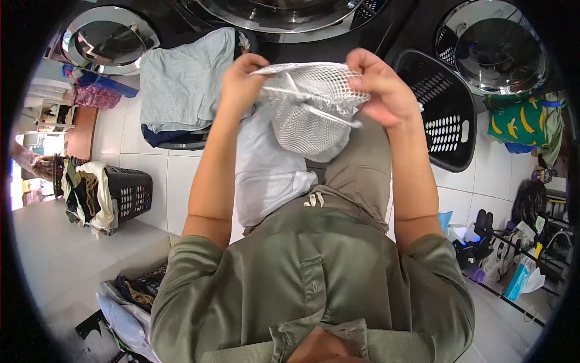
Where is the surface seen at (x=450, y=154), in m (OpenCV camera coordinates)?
(0.530, -0.115, 0.472)

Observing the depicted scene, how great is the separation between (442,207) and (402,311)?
0.88 m

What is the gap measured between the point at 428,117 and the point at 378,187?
1.729 ft

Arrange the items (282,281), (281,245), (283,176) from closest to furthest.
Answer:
1. (282,281)
2. (281,245)
3. (283,176)

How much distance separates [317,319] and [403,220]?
0.757 ft

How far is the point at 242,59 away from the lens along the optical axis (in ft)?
0.77

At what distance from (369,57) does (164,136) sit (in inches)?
20.16

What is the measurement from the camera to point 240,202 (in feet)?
1.46

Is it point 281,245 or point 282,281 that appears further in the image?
point 281,245

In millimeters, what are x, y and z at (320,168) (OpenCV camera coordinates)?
(64, -53, 521)

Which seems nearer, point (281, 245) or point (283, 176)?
point (281, 245)

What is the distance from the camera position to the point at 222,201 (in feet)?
1.00

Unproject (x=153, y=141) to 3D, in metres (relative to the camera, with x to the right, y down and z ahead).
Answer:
(-0.403, -0.130, 0.396)

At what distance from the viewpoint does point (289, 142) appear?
0.37 m

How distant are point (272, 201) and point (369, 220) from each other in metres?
0.23

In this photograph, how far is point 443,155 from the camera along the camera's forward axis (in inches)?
20.00

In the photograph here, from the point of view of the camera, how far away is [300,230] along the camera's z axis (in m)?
0.29

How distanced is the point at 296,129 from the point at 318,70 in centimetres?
13.1

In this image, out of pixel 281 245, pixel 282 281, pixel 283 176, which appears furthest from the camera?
pixel 283 176

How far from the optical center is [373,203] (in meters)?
0.44

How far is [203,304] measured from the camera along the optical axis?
0.15 meters

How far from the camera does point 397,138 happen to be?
221 millimetres
